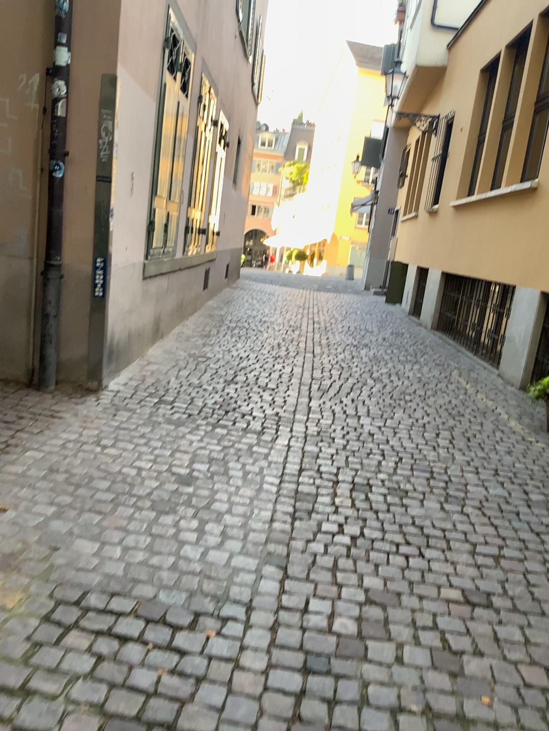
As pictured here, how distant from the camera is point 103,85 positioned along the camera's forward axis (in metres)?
3.94

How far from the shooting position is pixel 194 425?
388 cm

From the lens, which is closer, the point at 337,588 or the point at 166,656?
the point at 166,656

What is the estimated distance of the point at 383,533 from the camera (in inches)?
107

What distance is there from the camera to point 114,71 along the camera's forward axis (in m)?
3.93

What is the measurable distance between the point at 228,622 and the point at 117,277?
2968 mm

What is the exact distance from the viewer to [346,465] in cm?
351

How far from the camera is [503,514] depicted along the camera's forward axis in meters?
3.07

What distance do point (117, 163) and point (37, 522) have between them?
2.58 metres

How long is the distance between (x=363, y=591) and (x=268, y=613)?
1.30 feet

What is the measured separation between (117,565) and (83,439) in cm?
124

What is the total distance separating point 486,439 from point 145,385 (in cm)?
248

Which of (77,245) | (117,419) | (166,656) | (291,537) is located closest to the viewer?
(166,656)

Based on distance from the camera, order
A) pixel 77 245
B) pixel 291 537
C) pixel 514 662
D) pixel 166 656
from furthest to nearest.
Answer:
pixel 77 245 > pixel 291 537 > pixel 514 662 > pixel 166 656

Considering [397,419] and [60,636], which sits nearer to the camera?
[60,636]

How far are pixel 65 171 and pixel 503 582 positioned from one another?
11.3 ft

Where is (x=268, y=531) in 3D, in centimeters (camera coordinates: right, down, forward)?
(-2, 75, 265)

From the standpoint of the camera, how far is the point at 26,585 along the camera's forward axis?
6.70ft

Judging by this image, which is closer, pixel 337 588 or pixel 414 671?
pixel 414 671

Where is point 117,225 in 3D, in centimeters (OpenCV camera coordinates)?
(-109, -92, 427)

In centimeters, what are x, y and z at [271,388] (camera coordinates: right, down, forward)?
(-1, 25, 495)

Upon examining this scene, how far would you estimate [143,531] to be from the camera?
2.50m

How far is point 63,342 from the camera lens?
13.9ft
